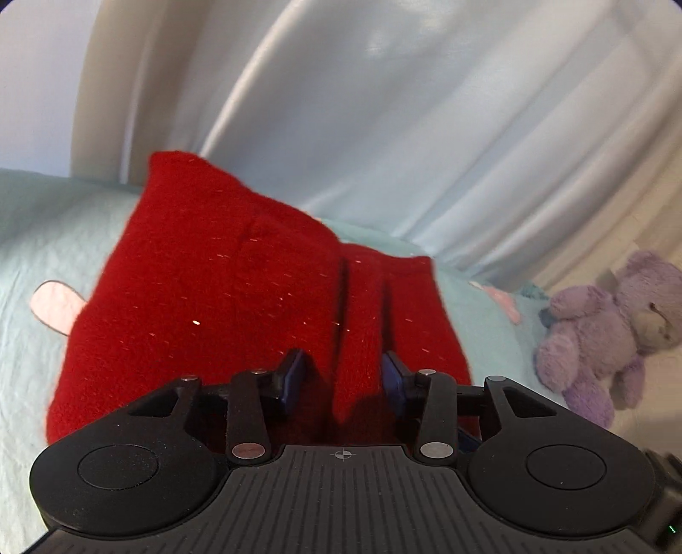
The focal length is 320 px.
From this vantage point, how far off is the purple plush bear? (Use "skip" if it's out of view.)
43.9 centimetres
How far do you reckon pixel (598,168) is from pixel (560,105)?
19.9 centimetres
Let me know the depth of pixel (595,172).
43.4 centimetres
